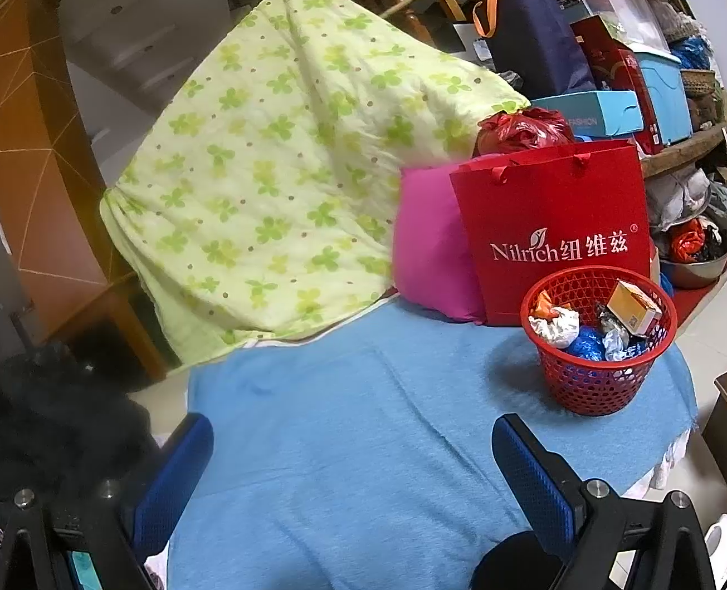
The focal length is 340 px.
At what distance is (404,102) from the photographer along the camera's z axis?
829 millimetres

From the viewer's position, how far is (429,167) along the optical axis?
0.89 meters

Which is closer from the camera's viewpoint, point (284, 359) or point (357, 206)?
point (284, 359)

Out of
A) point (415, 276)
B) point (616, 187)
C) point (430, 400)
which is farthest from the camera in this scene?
point (415, 276)

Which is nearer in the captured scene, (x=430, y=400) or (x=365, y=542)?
(x=365, y=542)

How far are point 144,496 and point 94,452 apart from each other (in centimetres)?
73.5

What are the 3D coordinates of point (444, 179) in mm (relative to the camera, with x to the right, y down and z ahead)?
(189, -269, 750)

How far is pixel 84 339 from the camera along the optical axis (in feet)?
2.97

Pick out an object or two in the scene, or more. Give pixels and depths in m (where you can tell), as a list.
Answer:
- small yellow box (633,308): 0.367 m
- red mesh basket (599,383)
- blue cloth (362,472): 0.465 m
- green clover quilt (273,161): 1.137 m
- red Nilrich paper bag (557,227): 0.471 m
- pink cushion (429,255): 0.754 m

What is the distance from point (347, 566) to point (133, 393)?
40.32 inches

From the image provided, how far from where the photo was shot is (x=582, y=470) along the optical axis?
1.088 feet

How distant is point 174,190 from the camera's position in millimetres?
1078

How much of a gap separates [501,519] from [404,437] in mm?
214

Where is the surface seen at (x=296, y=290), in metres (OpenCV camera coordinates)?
(-0.224, -0.015, 1.127)

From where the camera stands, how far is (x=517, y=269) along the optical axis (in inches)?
22.23

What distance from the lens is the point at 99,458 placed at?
504 mm

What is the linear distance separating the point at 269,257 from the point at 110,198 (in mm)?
701

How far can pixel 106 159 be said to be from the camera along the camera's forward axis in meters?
3.05
